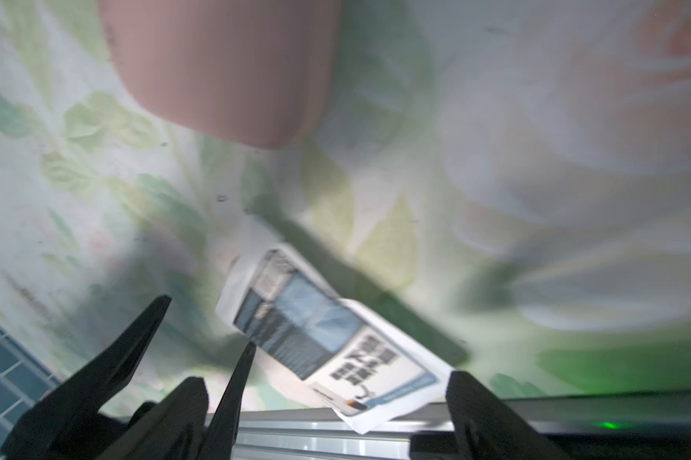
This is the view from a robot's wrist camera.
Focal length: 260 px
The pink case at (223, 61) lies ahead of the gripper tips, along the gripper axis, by 0.022 meters.
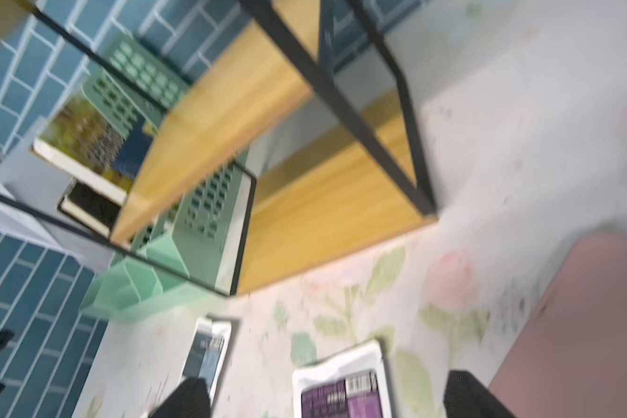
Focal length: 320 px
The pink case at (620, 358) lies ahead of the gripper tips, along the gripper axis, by 0.046 meters.
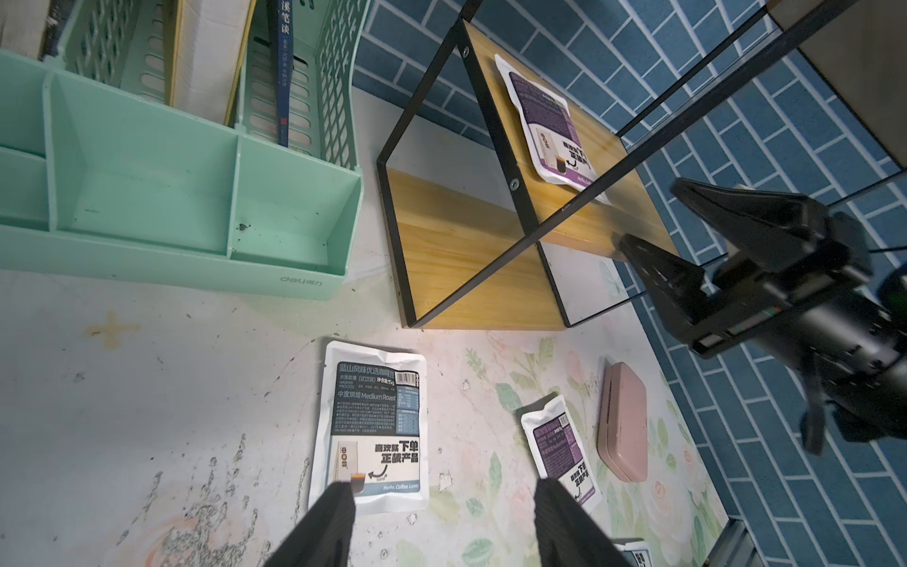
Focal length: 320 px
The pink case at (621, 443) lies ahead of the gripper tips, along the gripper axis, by 0.233 meters.
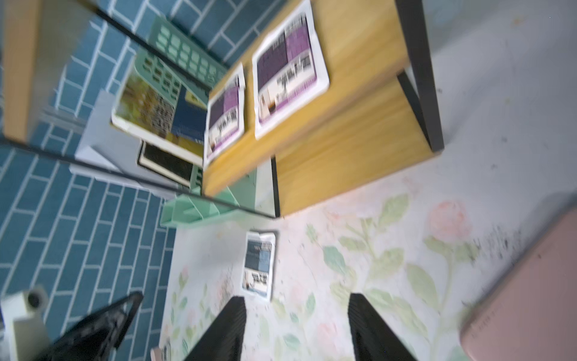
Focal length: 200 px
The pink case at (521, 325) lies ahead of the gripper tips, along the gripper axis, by 0.046 meters.
